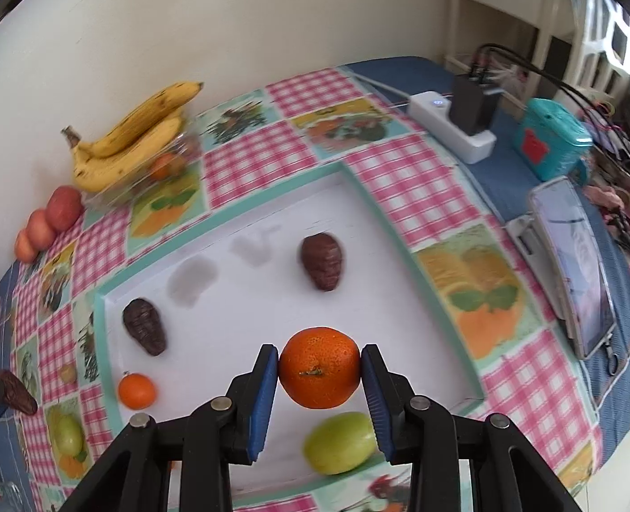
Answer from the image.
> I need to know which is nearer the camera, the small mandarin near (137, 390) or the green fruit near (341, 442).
the green fruit
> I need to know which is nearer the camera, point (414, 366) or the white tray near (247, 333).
point (414, 366)
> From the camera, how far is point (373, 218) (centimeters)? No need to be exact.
23 cm
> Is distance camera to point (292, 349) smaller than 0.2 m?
yes
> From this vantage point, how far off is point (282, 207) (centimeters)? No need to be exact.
26 cm
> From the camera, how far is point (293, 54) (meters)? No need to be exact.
0.37 m
